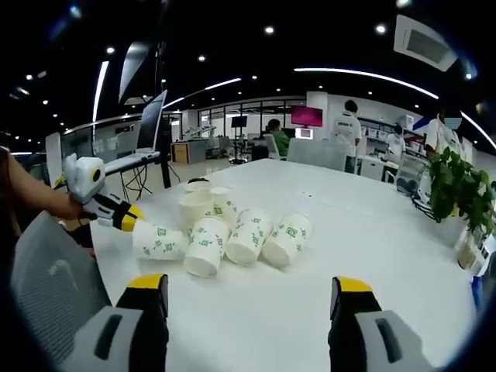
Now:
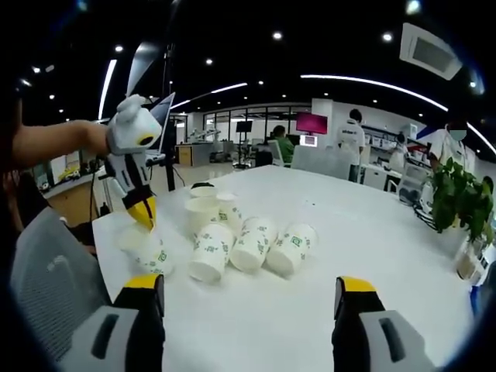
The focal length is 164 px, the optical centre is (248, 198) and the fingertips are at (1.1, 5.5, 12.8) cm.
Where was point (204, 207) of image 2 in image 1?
[198, 201]
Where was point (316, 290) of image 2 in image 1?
[313, 281]
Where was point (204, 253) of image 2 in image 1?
[199, 247]
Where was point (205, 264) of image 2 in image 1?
[201, 259]
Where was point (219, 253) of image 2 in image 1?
[213, 246]
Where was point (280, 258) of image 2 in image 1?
[276, 250]
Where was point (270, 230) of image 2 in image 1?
[265, 222]
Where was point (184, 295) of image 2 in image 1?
[180, 290]
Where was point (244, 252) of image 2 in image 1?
[239, 245]
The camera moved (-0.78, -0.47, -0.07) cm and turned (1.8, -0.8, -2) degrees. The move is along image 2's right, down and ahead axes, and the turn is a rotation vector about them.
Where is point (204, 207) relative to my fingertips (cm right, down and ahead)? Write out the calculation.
Match in image 1: (198, 201)
Lens distortion: small
Without the rotation = (198, 201) rotated by (-1.8, 0.8, 2) degrees = (200, 204)
Disparity in x = 200 - 204 = -4 px, too small to triangulate
Depth ≈ 33.4 cm
Right of the camera = (x - centre x) * depth / focal length = (204 - 248) * 33.4 / 164 = -9.0 cm
Down from the camera = (y - centre y) * depth / focal length = (207 - 198) * 33.4 / 164 = 1.8 cm
From the fingertips = (right, down, depth) - fingertips = (-9.0, 1.8, 33.4) - (1.1, 5.5, 12.8) = (-10.1, -3.7, 20.6) cm
Between the fingers? no
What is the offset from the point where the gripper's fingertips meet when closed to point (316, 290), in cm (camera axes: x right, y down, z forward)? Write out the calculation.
Match in image 1: (313, 281)
Lens distortion: too large to triangulate
Depth ≈ 21.9 cm
Right of the camera ≈ 11.0 cm
Down from the camera ≈ 14.9 cm
From the fingertips = (right, down, depth) - fingertips = (11.0, 14.9, 21.9) - (1.1, 5.5, 12.8) = (9.9, 9.4, 9.1) cm
Between the fingers? no
